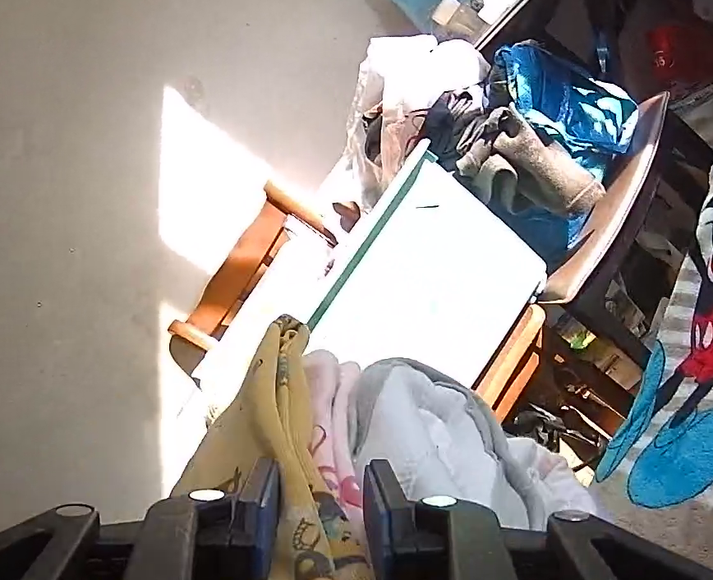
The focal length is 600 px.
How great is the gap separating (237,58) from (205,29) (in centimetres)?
11.7

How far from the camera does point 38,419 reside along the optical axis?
123.2 cm

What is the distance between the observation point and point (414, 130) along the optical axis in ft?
3.612

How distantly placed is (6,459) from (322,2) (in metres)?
1.349

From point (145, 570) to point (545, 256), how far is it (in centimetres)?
103.1

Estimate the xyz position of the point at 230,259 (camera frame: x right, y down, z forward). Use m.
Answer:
(-0.277, -0.069, 1.329)

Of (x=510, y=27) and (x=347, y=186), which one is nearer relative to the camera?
(x=510, y=27)

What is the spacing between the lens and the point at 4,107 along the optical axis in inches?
49.53

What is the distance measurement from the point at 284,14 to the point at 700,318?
1294 mm

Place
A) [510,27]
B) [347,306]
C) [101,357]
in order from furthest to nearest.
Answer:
[101,357]
[510,27]
[347,306]

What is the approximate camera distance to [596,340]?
101.4 centimetres

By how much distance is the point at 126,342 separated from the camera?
4.238 ft

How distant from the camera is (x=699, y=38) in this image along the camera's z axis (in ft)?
4.385

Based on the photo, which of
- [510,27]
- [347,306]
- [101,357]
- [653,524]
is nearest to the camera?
[653,524]

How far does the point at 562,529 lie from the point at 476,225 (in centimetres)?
94.3

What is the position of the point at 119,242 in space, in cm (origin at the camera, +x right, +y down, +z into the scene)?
(-53.2, -11.1, 130.7)

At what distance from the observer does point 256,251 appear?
52.53 inches

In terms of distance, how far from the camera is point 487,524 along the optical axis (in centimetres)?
8.5

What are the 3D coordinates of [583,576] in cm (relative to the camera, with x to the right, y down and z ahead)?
(2.9, 3.5, 6.7)

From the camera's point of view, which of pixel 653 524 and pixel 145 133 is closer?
pixel 653 524

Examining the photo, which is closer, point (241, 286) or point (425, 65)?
point (425, 65)

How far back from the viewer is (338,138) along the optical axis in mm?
1425

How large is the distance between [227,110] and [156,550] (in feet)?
4.634
